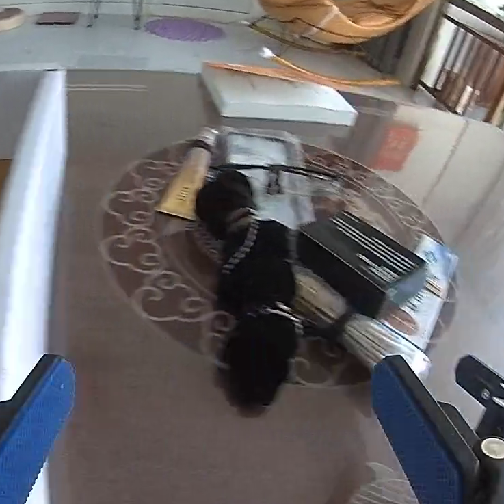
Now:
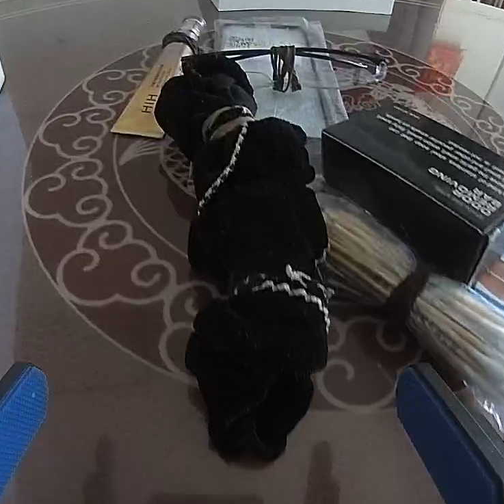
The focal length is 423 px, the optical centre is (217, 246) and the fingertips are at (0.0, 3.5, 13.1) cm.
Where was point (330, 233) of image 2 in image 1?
[298, 288]
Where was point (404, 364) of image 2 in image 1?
[339, 363]
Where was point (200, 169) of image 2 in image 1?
[227, 247]
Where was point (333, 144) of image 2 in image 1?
[303, 236]
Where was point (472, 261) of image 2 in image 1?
[378, 308]
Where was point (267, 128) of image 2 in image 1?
[267, 226]
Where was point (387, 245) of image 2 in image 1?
[331, 296]
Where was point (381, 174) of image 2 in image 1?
[329, 256]
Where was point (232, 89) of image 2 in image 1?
[242, 193]
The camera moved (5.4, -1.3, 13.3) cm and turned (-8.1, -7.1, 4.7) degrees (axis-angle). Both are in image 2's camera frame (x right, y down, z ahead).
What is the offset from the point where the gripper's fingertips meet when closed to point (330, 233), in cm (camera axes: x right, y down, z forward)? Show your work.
Same point in image 1: (298, 288)
Lens distortion: too large to triangulate
Estimated depth ≈ 18.1 cm
Right of the camera ≈ 5.0 cm
Down from the camera ≈ -0.6 cm
From the fingertips = (right, down, depth) - fingertips = (5.0, -0.6, 18.1) - (0.0, 3.5, 13.1) = (5.0, -4.1, 5.0) cm
Between the fingers? no
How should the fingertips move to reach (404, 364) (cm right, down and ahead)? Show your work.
Same point in image 1: (339, 363)
Lens distortion: significant, but it mostly cancels in the depth
Corrected for the turn = (339, 363) rotated by (8.1, 7.1, -4.7) degrees = (401, 292)
Parallax in y = 292 - 364 = -72 px
Pixels from centre = 292 - 246 = 46 px
Depth = (focal length × move down - pixels from centre × move ahead) / parallax = (423 × (-1.3) - 46 × 13.3) / (-72) = (-549.9 - 611.8) / (-72) = -1161.7 / (-72) = 16.1 cm
Right of the camera ≈ 7.9 cm
Down from the camera ≈ 5.0 cm
From the fingertips = (right, down, depth) - fingertips = (7.9, 5.0, 16.1) - (0.0, 3.5, 13.1) = (7.9, 1.5, 3.0) cm
Between the fingers? no
